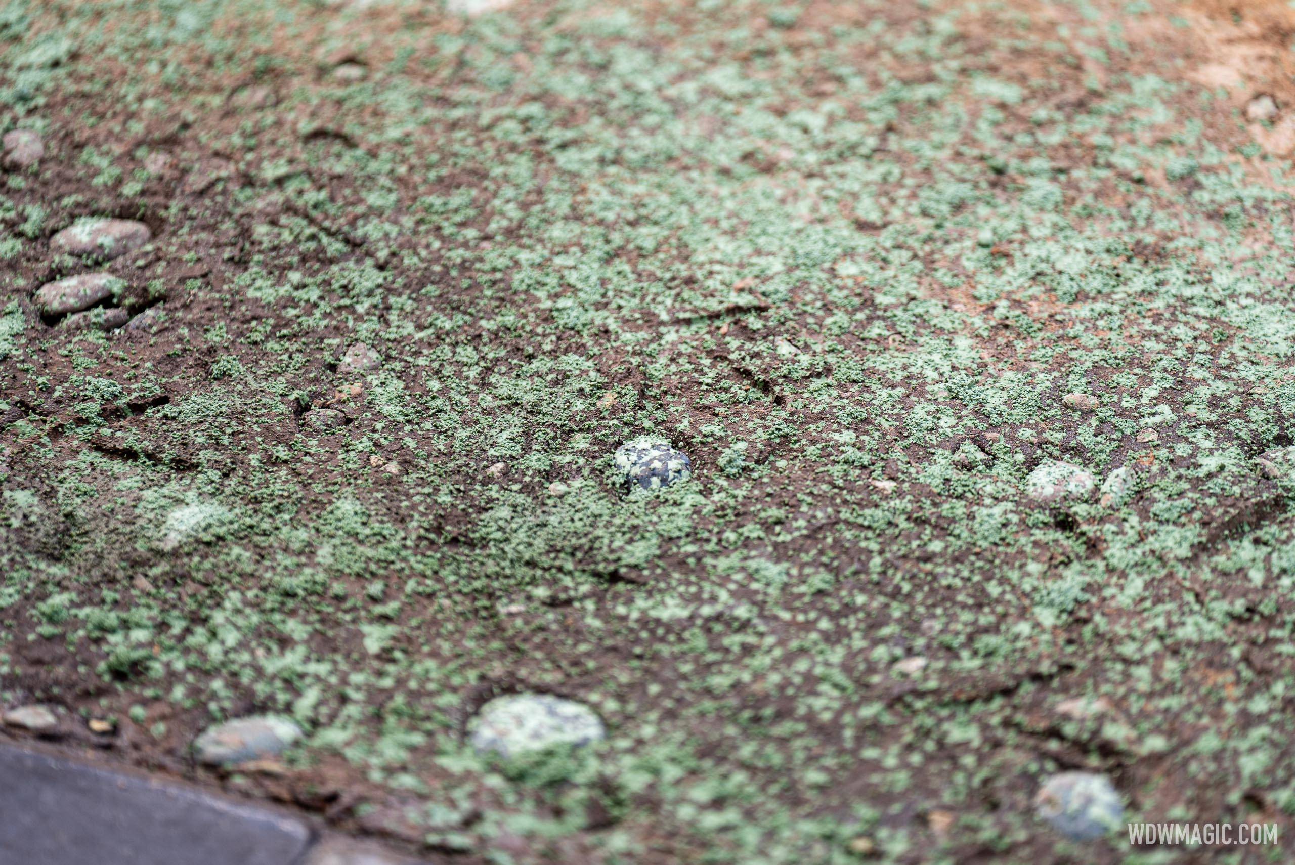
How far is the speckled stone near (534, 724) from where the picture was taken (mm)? 504 mm
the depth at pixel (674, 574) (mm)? 551 mm
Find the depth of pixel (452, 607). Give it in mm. 544 mm
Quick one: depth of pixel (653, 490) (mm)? 583 mm
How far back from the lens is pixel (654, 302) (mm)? 663 mm
